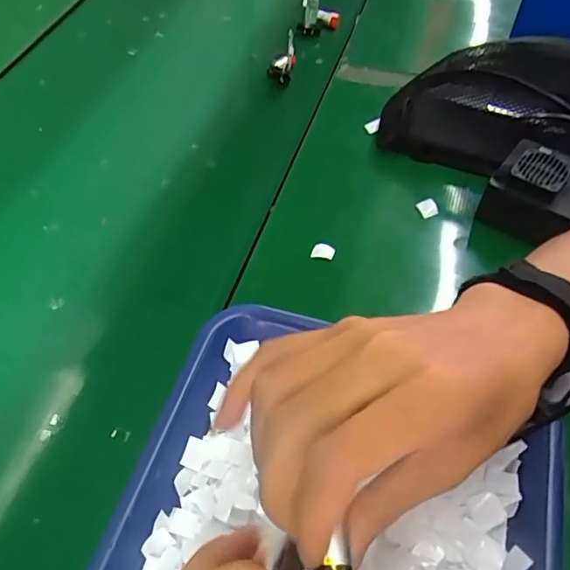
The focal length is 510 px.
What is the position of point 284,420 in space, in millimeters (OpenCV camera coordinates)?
(0, 50, 186)

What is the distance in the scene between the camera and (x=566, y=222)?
43.2cm

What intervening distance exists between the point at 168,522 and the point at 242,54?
57.0cm

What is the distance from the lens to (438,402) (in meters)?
0.172

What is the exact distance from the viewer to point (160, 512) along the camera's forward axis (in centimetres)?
31.9

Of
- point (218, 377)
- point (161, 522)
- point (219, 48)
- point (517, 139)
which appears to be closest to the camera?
point (161, 522)

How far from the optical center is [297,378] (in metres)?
0.194

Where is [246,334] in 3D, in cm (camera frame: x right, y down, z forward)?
(-2.9, 3.8, 38.8)

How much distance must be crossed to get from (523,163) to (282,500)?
371 millimetres

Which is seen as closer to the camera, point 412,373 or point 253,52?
point 412,373

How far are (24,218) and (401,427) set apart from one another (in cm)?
45.2

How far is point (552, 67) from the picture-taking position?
0.516 metres

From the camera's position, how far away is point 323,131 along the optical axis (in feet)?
1.831

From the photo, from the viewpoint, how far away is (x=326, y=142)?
551 mm

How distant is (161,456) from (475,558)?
0.201 metres

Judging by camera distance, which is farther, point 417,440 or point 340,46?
point 340,46

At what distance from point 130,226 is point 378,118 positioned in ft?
0.945

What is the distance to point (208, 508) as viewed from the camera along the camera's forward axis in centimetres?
32.3

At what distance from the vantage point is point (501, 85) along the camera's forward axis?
0.480 meters

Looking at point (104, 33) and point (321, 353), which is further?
point (104, 33)

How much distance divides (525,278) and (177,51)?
23.10 inches

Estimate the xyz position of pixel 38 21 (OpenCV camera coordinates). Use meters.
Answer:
(-0.337, -0.358, 0.696)

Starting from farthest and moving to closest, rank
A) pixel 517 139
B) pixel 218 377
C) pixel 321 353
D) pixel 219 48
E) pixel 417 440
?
pixel 219 48, pixel 517 139, pixel 218 377, pixel 321 353, pixel 417 440
